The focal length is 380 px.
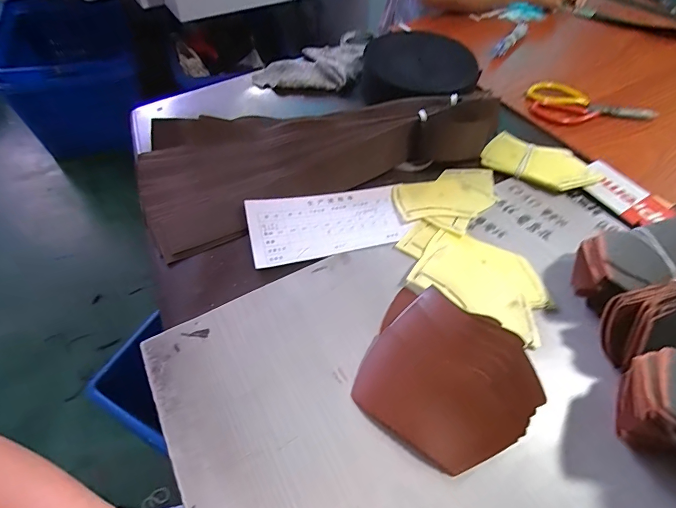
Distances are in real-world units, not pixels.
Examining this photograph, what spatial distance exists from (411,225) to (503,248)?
0.11 metres

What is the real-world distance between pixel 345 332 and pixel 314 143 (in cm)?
26.5

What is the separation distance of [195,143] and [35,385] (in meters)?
1.18

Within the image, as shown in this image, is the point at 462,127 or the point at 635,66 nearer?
the point at 462,127

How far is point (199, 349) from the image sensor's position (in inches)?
14.54

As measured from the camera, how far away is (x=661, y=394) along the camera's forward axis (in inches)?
11.43

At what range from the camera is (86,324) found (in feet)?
4.40

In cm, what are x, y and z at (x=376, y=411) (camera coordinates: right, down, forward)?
(3.3, 13.8, 33.6)

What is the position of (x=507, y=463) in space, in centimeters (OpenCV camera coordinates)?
(14.1, 17.3, 31.9)

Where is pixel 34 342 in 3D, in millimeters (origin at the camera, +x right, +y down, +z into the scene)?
(-1063, 310, 1347)

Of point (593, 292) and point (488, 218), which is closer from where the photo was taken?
point (593, 292)

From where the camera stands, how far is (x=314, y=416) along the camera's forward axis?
33.4 centimetres

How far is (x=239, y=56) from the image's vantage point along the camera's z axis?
75.30 inches

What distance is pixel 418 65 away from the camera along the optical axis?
0.62 metres

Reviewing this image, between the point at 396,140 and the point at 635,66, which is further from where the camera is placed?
the point at 635,66

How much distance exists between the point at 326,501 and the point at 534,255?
344 mm

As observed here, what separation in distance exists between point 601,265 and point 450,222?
16.1 cm

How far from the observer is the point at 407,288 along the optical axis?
0.41 metres

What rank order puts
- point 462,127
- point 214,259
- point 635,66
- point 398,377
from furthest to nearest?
point 635,66 > point 462,127 > point 214,259 > point 398,377

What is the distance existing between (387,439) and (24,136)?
103.75 inches

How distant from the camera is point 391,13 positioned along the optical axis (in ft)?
3.53

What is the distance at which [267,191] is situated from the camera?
1.604 ft

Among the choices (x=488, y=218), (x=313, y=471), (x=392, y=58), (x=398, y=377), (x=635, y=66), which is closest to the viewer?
(x=313, y=471)
